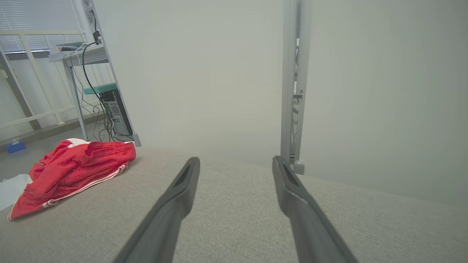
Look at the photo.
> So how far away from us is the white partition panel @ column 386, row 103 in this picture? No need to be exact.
47 cm
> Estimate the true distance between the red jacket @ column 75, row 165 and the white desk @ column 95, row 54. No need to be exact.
109 cm
